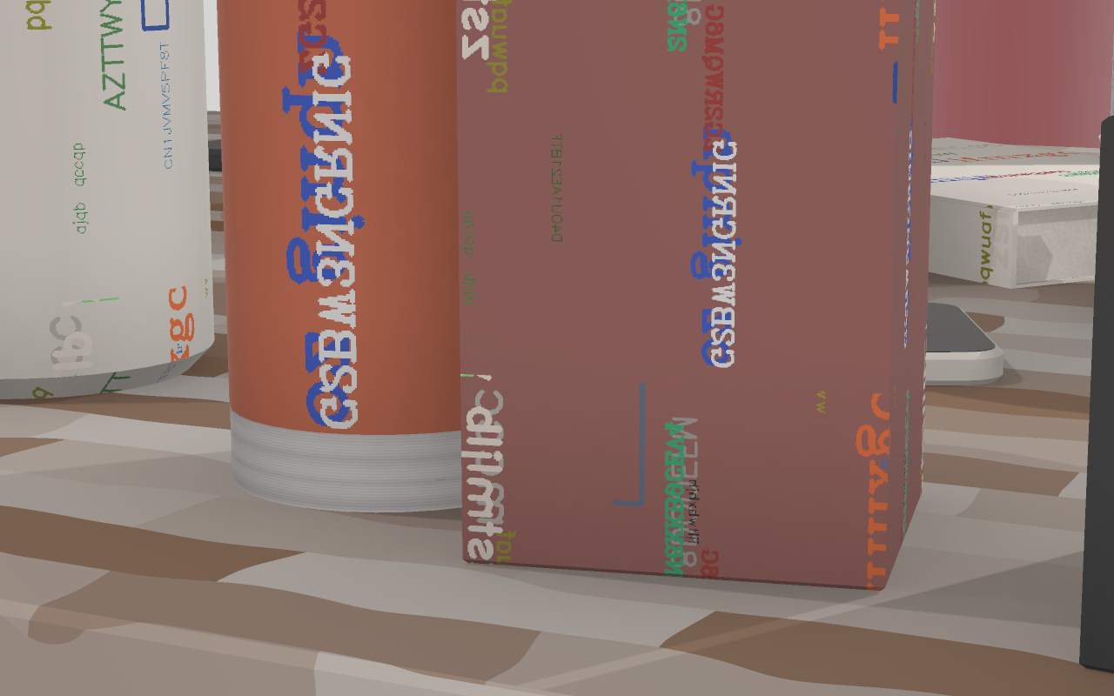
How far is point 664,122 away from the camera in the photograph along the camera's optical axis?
369mm

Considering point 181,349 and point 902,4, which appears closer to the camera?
point 902,4

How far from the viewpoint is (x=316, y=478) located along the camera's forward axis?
1.400 feet

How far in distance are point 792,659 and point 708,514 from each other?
0.044 meters

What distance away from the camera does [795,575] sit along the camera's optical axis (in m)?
0.377

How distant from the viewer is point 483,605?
1.206 ft

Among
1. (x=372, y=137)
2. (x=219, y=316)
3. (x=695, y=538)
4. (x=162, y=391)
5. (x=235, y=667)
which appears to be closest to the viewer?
(x=235, y=667)

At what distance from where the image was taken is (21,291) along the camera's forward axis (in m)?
0.517

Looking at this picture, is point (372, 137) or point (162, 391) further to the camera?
point (162, 391)

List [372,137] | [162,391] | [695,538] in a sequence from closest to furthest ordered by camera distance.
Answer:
[695,538] < [372,137] < [162,391]

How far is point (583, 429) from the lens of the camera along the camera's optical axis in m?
0.382

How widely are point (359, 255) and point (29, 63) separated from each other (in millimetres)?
132

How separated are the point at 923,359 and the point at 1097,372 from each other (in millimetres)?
101

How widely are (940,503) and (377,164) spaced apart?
0.409 feet

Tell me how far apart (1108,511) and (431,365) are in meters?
0.141

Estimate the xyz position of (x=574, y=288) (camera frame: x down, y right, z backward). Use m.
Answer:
(-0.010, 0.003, -0.377)

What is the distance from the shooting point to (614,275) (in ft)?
1.232

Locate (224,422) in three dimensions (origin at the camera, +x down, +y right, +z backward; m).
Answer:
(0.017, -0.074, -0.503)

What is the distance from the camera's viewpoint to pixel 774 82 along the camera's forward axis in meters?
0.363

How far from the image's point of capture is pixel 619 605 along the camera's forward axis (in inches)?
14.48

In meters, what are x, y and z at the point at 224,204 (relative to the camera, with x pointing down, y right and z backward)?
(-0.028, -0.065, -0.440)

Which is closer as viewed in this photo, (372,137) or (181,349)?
(372,137)

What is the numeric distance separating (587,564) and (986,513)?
0.084 meters
